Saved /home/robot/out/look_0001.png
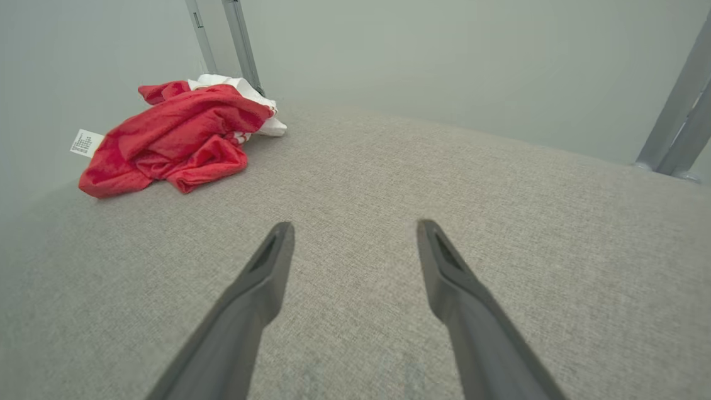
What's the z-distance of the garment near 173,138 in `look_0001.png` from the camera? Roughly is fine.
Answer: 29 cm
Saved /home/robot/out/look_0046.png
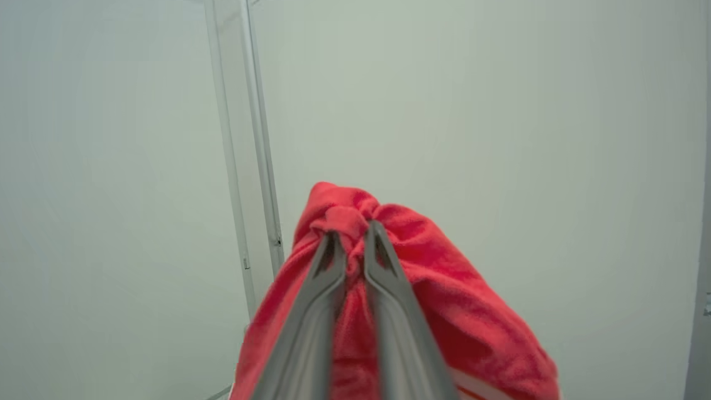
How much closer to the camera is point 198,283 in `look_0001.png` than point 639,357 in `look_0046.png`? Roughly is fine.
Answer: 26 cm
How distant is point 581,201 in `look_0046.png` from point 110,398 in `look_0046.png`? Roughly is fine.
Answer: 109 cm
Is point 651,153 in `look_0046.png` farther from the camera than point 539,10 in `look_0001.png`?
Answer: No
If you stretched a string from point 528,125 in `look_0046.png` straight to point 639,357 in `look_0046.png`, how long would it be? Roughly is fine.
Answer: 40 cm
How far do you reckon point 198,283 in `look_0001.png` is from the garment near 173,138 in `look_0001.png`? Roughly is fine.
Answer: 16 cm
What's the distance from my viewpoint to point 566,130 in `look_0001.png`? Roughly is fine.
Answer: 56 cm
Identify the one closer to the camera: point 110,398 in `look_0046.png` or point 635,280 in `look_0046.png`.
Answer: Point 635,280 in `look_0046.png`
